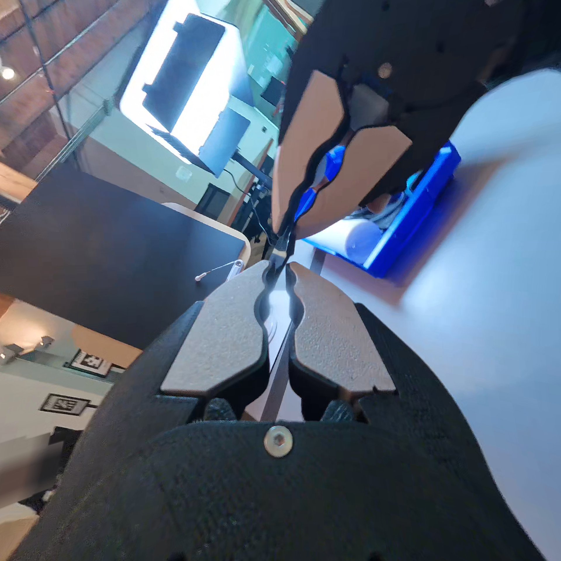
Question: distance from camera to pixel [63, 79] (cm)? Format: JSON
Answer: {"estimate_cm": 330.5}

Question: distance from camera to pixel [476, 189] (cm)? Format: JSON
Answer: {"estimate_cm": 32.1}

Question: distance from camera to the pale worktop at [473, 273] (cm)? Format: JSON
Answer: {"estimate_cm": 27.6}

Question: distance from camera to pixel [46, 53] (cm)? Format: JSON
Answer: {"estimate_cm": 310.4}

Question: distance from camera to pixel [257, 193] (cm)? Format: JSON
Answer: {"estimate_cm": 199.9}

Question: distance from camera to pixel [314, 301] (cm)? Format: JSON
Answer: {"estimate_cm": 9.6}

